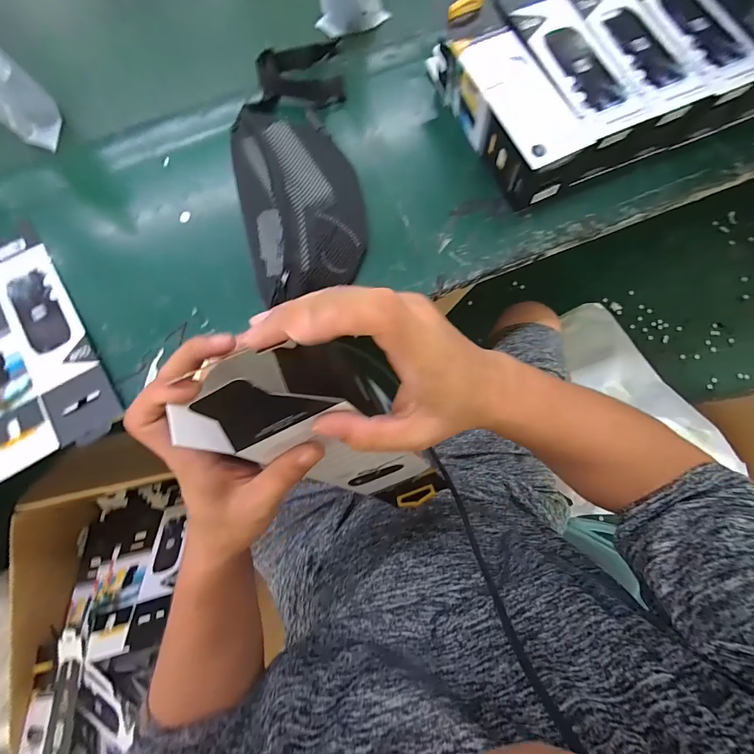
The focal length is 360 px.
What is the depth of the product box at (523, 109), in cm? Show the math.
Edges: (473, 41), (567, 188)
Actual size ~ 22.0 cm
Size in pixels = sqrt((567 - 473)**2 + (188 - 41)**2) = 174 px
Depth = focal length * actual size / size in pixels = 360 * 22.0 / 174 = 45.5 cm
